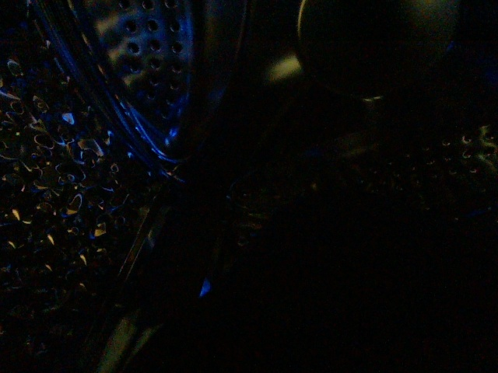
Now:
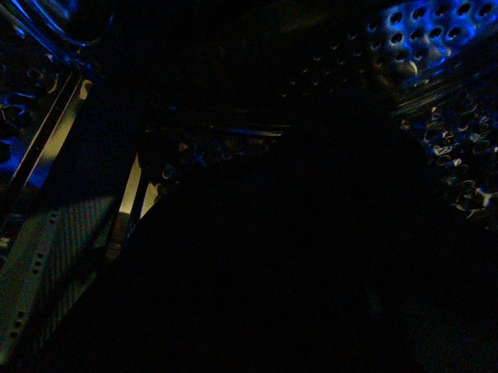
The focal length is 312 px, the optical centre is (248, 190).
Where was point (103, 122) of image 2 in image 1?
[190, 225]
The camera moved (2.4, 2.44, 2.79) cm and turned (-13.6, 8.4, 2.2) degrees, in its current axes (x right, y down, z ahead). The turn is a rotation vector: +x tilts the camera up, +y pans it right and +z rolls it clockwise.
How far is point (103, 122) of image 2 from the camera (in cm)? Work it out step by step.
Same point in image 1: (190, 225)
Lens distortion: small
Without the rotation = (190, 225) rotated by (13.6, -8.4, -2.2) degrees = (141, 154)
Parallax in x = 141 - 103 = 38 px
Pixels from centre = 141 - 248 = -107 px
Depth = (focal length · move right - pixels from centre · move ahead) / parallax = (312 · 2.4 - (-107) · 2.79) / 38 = (748.8 - (-298.53)) / 38 = 1047.33 / 38 = 27.6 cm
